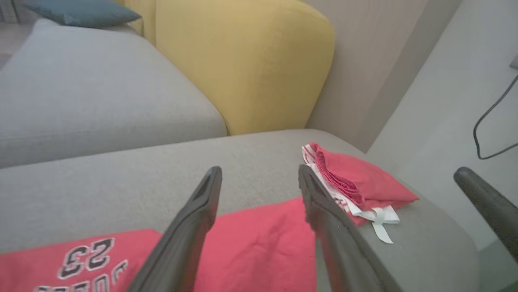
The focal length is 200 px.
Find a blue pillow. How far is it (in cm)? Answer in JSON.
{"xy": [87, 13], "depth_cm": 105.7}
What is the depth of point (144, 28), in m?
1.35
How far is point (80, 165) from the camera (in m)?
0.29
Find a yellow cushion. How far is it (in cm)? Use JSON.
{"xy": [251, 47], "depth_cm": 53.0}
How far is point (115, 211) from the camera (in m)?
0.23
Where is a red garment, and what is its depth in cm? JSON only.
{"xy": [360, 179], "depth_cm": 34.7}
